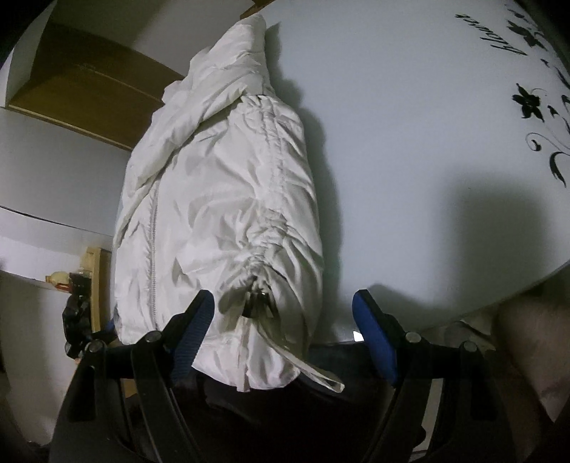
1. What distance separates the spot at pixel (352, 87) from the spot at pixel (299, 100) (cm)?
5.6cm
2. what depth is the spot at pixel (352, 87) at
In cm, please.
14.8cm
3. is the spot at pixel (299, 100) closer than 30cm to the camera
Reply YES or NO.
YES
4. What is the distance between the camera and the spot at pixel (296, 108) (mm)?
184mm
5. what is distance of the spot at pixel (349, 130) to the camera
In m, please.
0.143m
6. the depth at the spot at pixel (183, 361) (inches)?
2.8in
